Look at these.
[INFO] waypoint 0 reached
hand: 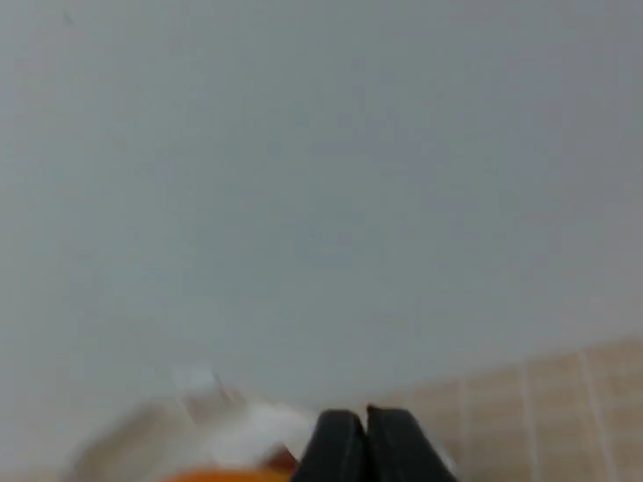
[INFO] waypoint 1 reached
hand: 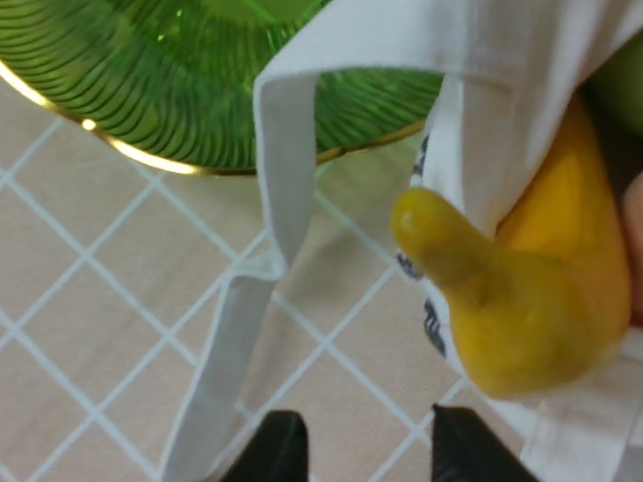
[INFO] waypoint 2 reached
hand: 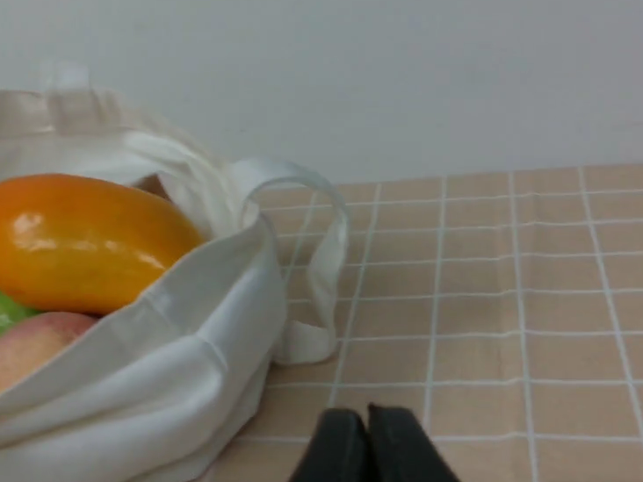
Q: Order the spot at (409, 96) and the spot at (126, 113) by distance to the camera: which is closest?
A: spot at (126, 113)
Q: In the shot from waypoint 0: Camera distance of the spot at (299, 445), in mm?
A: 470
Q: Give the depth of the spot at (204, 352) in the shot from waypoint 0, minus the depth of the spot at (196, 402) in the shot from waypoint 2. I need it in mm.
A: 302
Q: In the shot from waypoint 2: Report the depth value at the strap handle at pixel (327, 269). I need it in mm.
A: 399
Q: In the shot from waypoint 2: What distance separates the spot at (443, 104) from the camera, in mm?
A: 539
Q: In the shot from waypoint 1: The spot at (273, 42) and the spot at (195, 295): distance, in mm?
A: 97
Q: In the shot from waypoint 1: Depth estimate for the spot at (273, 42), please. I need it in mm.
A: 292
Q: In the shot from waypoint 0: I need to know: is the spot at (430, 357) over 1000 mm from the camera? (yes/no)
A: No.
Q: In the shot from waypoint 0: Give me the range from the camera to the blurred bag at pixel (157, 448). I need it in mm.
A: 503
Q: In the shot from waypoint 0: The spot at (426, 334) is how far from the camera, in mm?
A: 596
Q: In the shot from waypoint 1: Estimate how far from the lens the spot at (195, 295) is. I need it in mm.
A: 291
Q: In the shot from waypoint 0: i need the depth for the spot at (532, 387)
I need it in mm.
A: 580
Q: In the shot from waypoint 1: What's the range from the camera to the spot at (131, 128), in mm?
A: 265
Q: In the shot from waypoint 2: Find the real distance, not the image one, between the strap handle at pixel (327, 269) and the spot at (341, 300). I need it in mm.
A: 52
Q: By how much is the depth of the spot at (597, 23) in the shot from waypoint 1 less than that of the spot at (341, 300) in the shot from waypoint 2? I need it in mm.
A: 226
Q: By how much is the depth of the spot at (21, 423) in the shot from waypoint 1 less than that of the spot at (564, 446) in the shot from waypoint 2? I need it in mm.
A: 48
